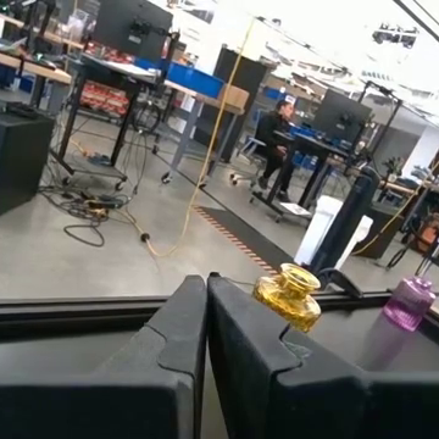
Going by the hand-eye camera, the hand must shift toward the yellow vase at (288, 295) down.
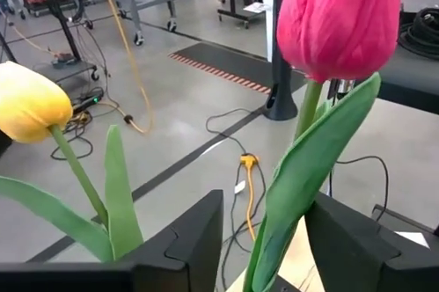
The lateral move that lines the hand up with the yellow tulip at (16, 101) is 12 cm left.
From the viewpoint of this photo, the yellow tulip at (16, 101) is 13 cm away.
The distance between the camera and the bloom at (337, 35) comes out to 8 cm.
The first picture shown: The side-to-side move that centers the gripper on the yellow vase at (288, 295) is 11 cm right.
